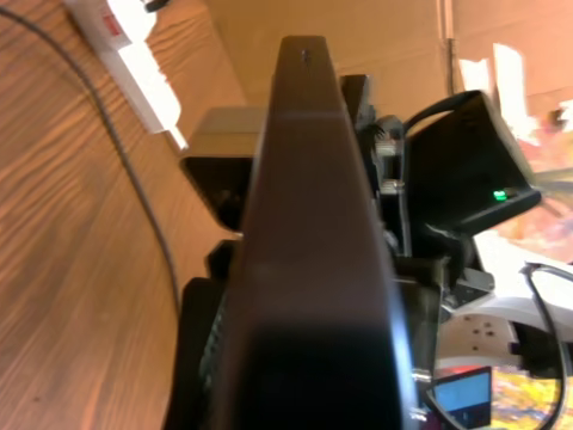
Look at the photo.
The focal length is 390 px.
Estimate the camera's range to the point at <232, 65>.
0.818 m
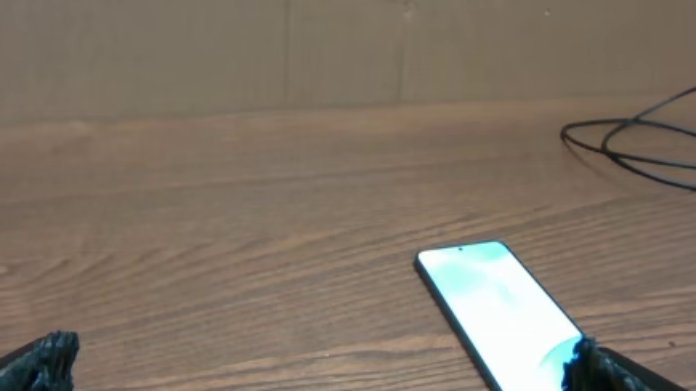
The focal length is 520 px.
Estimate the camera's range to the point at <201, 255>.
0.382 m
